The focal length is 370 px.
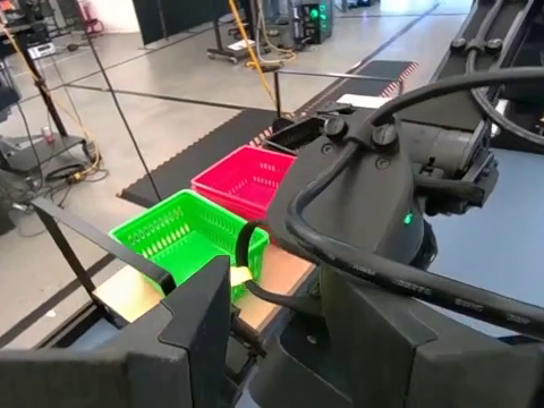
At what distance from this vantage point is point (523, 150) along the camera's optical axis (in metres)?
0.656

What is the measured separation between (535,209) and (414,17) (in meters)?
5.224

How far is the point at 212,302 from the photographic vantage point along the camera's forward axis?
7.4cm

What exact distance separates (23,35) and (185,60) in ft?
8.538

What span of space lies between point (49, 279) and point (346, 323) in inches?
77.32

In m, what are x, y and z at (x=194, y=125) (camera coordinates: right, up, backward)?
(-0.642, 0.646, -2.984)

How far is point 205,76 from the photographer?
13.062 feet

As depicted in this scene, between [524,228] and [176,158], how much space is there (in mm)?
2300

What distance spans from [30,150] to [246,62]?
253.4 centimetres

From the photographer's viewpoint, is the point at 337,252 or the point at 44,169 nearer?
the point at 337,252

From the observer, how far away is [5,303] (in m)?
1.582

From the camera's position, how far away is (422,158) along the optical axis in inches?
8.44

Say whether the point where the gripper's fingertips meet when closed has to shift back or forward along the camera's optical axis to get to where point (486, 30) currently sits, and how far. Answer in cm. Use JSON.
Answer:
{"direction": "forward", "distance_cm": 11.9}

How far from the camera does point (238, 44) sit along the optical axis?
445.5cm

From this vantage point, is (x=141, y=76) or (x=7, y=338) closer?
(x=7, y=338)

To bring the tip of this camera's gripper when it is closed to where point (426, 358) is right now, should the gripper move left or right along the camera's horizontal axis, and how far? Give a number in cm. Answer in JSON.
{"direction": "right", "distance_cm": 2.1}

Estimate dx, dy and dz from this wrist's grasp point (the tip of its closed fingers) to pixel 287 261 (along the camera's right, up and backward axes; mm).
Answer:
(15, -47, -322)

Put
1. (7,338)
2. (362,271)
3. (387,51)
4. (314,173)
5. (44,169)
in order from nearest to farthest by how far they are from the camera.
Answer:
(362,271) < (314,173) < (7,338) < (44,169) < (387,51)

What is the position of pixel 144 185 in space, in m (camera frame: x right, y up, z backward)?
(-0.814, 0.119, -2.288)

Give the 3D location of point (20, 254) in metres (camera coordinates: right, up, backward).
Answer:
(-1.348, -0.271, -1.864)

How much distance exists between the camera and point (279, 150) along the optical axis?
0.529m

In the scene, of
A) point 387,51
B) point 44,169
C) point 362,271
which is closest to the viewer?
point 362,271

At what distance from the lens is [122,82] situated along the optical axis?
13.825ft

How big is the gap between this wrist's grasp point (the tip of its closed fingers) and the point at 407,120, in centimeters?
15.8

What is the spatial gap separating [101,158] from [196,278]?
115.45 inches

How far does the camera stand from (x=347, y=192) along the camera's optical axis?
15.7 centimetres

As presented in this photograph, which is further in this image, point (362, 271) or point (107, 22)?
point (107, 22)
